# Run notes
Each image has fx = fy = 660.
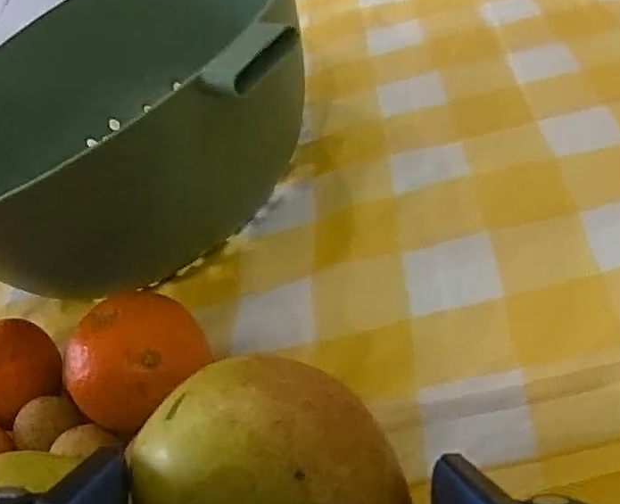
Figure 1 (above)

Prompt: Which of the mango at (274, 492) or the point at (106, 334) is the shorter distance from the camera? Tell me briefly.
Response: The closer one is the mango at (274, 492).

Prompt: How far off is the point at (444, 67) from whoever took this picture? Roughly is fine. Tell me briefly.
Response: The depth is 12 inches.

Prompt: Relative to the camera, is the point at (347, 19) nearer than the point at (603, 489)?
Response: No

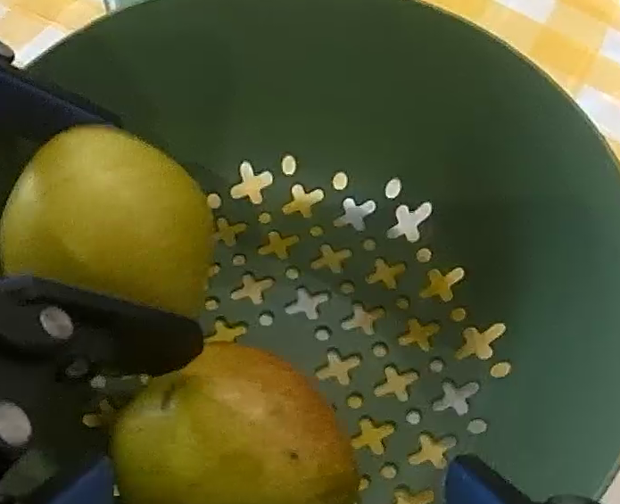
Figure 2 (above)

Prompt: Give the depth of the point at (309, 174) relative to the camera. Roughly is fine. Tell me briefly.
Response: 10 inches or so.

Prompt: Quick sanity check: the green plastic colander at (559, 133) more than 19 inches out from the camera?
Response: No

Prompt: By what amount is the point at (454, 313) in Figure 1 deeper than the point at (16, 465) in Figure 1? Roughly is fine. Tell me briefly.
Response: About 2 inches.

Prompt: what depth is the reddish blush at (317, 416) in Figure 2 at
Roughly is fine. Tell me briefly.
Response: The camera is 7 inches from the reddish blush at (317, 416) in Figure 2.

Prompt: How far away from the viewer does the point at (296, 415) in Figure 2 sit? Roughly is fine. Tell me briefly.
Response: Roughly 6 inches.

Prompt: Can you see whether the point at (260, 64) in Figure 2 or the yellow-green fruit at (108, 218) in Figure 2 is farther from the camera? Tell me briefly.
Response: The point at (260, 64) in Figure 2, by depth.

